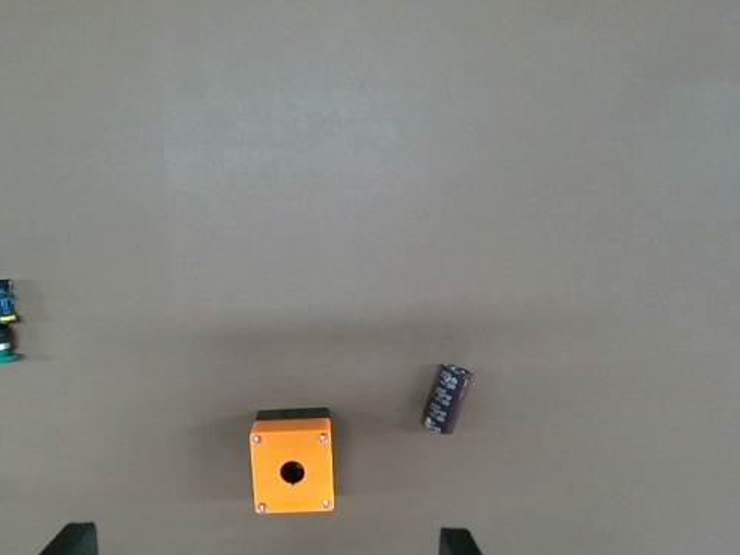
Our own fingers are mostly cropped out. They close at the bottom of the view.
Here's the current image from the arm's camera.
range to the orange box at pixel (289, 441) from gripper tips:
35.2 cm
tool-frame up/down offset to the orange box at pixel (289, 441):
down 7.9 cm
